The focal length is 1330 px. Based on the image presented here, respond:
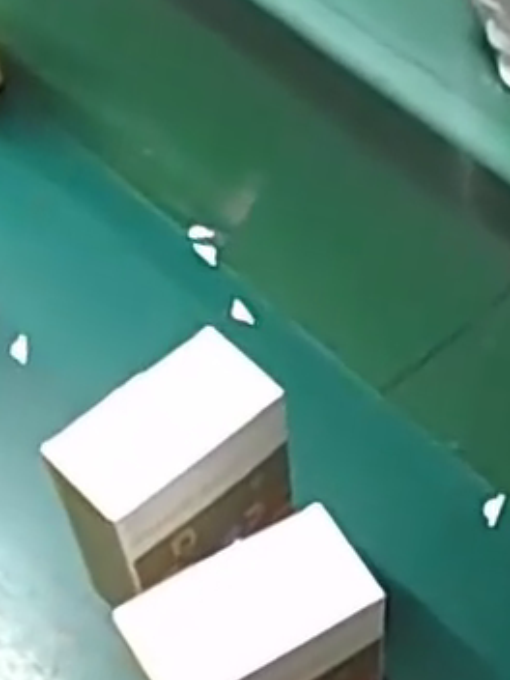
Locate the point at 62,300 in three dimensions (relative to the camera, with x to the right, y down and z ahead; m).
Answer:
(-0.140, -0.028, 0.983)

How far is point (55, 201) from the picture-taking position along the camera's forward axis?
104.8cm

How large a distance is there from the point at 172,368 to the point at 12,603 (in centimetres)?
20.9

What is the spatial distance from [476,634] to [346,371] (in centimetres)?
22.2

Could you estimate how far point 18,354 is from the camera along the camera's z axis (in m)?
0.955

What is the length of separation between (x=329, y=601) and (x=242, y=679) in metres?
0.058

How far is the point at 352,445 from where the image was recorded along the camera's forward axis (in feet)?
2.953

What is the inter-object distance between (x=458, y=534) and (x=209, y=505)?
19.6 cm

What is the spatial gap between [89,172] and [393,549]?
1.343 ft

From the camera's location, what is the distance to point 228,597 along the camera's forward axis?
0.657 meters

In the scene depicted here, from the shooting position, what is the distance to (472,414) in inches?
36.02

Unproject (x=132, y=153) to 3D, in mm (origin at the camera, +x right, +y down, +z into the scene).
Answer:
(-97, -147, 1080)

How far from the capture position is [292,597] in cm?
65.5

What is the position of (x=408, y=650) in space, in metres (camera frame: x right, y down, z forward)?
(0.095, 0.192, 0.806)

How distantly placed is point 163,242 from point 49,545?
0.866 feet

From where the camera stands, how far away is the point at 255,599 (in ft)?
2.149

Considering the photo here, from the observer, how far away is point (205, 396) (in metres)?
0.730

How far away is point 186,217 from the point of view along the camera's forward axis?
1031 mm
